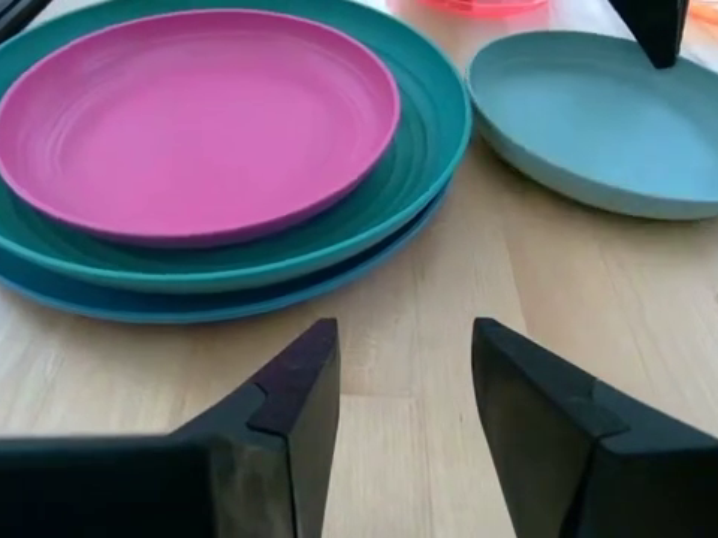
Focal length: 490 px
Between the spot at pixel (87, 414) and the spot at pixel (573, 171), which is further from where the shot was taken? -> spot at pixel (573, 171)
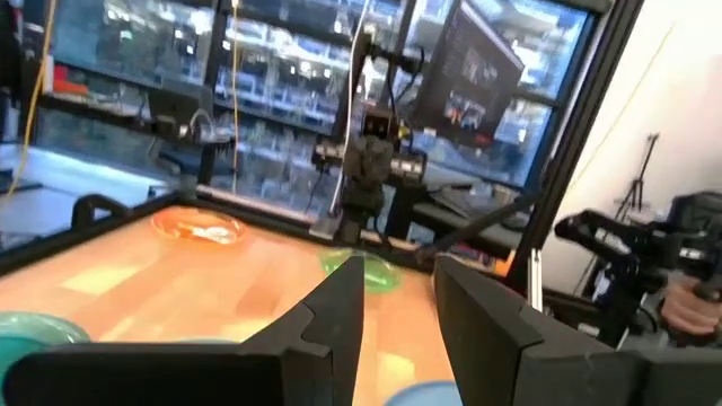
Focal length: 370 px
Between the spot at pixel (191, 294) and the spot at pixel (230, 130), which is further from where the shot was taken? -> spot at pixel (230, 130)
